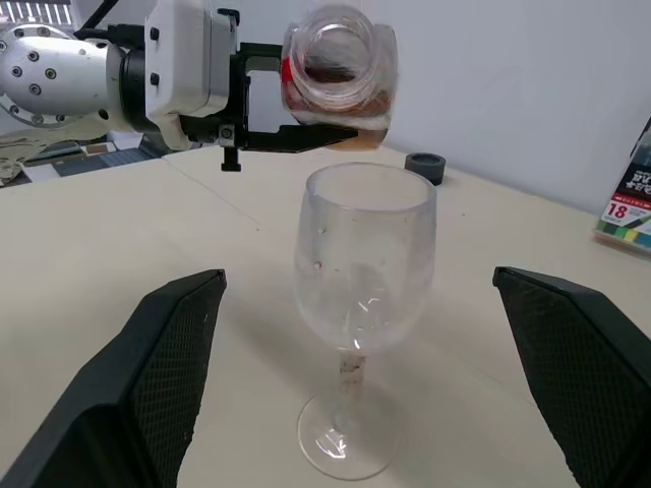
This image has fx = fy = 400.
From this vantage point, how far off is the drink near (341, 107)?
21.2cm
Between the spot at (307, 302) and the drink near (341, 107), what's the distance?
10.4cm
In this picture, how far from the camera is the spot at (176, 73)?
18.4cm
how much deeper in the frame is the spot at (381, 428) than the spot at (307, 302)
6.2cm
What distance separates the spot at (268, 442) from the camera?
25.6cm
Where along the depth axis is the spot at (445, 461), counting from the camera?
24.9cm
